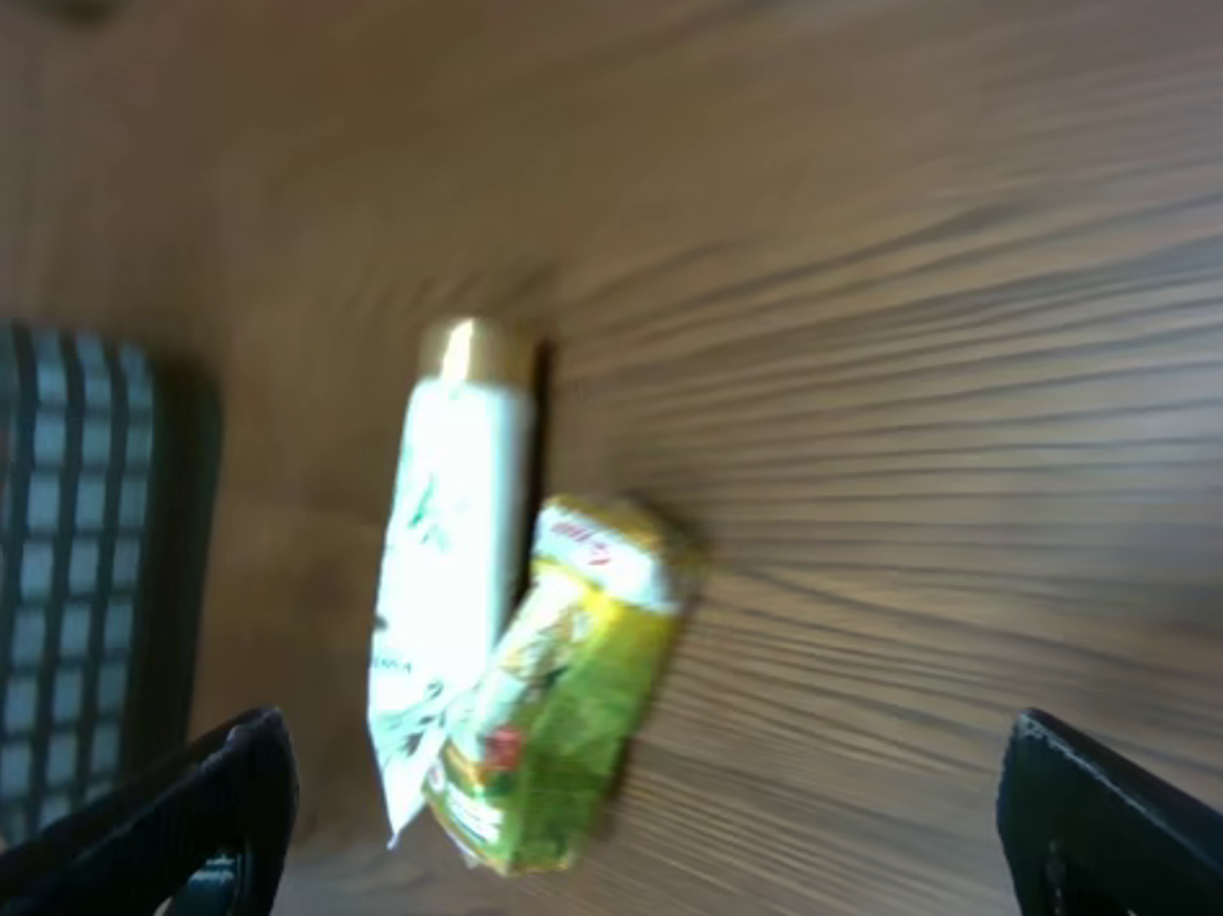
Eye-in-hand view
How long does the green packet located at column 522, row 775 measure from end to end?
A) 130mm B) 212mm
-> A
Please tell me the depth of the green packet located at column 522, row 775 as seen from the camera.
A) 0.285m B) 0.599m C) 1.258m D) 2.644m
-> A
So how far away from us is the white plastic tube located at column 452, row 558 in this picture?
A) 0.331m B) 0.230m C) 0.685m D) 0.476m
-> A
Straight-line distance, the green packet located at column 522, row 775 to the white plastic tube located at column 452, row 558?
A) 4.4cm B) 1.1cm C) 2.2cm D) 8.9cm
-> D
